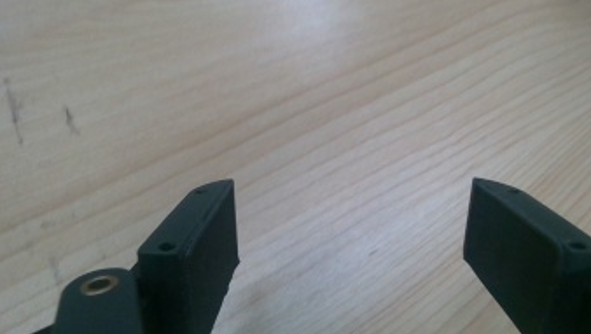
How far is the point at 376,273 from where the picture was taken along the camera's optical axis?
0.467 feet

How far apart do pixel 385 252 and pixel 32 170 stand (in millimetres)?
149

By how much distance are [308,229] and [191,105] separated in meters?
0.081

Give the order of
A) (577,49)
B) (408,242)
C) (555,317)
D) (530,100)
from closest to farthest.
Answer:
(555,317)
(408,242)
(530,100)
(577,49)

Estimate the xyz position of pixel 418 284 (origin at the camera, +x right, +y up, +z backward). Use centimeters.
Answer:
(4.7, -4.5, -14.1)

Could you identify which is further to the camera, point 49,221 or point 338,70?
point 338,70

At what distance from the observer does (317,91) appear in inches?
7.34

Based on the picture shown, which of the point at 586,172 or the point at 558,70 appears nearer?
the point at 586,172

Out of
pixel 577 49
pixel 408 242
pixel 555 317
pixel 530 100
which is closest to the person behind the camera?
pixel 555 317

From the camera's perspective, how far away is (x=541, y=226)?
0.072 metres

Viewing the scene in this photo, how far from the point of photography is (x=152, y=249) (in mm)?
70

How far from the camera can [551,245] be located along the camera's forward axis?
67mm

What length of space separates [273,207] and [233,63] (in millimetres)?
82

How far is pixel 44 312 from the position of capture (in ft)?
0.434

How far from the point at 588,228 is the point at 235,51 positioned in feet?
0.602

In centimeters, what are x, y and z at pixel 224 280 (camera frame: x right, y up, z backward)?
(-1.7, -2.7, -9.1)

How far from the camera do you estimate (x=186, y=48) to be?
7.83 inches

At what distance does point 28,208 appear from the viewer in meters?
0.152

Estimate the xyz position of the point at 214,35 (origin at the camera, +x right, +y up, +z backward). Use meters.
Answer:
(-0.043, 0.069, -0.204)

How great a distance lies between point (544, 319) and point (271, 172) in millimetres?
114

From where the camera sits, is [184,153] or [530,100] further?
[530,100]

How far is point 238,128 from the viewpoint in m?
0.174

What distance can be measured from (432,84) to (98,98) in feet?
0.532
